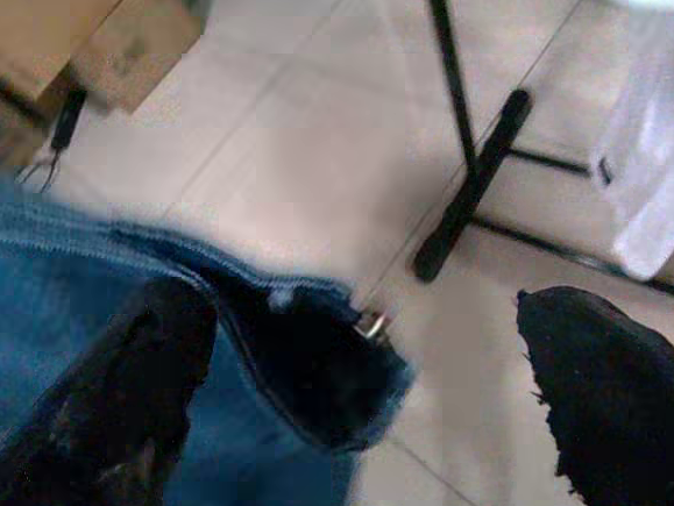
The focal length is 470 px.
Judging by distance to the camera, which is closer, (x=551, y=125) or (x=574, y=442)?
(x=574, y=442)

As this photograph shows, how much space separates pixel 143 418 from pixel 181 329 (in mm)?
20

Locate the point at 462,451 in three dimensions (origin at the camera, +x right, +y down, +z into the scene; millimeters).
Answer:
(179, 285, 666)

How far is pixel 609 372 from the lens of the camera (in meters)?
0.074

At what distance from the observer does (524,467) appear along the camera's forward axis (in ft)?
2.061

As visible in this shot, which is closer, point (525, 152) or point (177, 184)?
point (525, 152)

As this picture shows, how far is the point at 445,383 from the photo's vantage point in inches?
28.20

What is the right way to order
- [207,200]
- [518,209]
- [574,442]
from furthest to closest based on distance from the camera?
[207,200] > [518,209] > [574,442]

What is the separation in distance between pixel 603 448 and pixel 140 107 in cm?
156.9

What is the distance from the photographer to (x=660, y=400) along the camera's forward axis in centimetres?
6.7

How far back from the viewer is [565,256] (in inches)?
28.30

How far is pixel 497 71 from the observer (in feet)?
3.023

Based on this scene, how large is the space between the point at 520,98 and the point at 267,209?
54.5 centimetres

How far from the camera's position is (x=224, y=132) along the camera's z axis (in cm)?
118.6

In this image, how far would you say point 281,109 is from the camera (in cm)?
113.1

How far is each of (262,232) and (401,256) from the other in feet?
1.035

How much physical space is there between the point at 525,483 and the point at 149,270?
2.200ft

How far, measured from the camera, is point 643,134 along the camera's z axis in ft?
1.269

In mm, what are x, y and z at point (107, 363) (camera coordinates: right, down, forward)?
(-33, 16, 66)

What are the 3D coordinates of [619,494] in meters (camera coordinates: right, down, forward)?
(0.041, 0.035, 0.068)

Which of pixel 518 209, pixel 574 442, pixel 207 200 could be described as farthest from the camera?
pixel 207 200

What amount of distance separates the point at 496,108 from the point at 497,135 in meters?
0.088

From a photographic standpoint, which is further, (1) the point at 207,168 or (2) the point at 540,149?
(1) the point at 207,168
